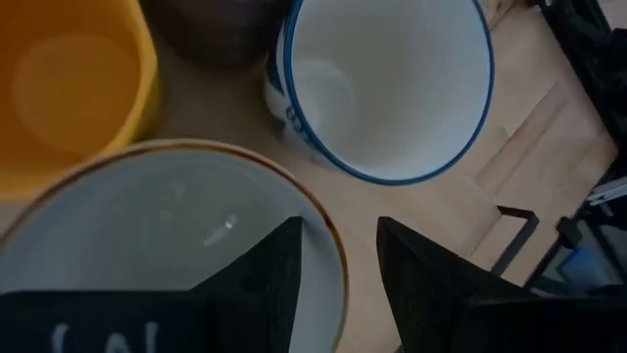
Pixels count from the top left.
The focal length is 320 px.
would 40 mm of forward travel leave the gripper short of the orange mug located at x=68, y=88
yes
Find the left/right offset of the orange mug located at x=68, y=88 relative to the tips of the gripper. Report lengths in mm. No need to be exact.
140 mm left
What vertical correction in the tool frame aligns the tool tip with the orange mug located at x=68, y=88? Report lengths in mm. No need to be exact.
44 mm up
